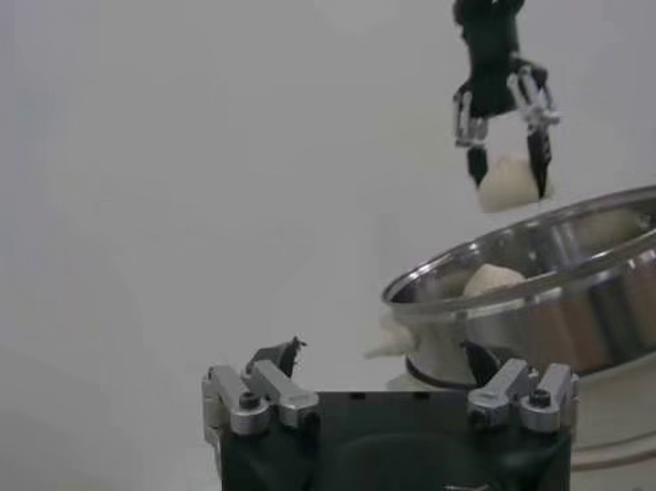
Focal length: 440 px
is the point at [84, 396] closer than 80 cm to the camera yes
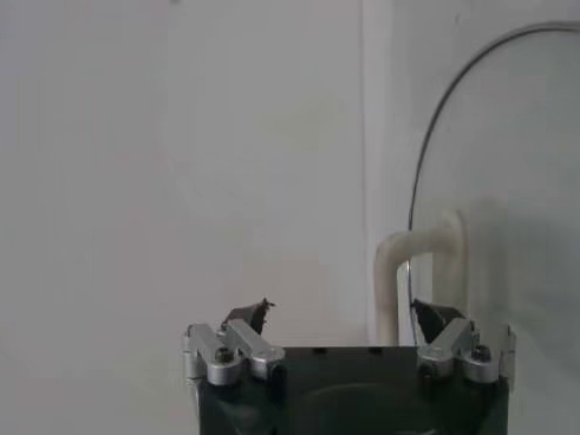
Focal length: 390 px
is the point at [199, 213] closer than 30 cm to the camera no
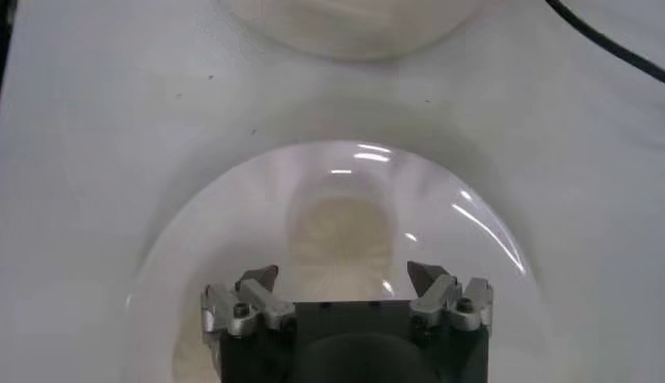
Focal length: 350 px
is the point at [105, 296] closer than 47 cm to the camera yes
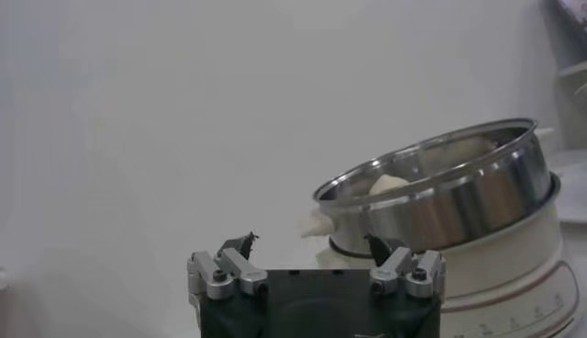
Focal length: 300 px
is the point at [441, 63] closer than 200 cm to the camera yes
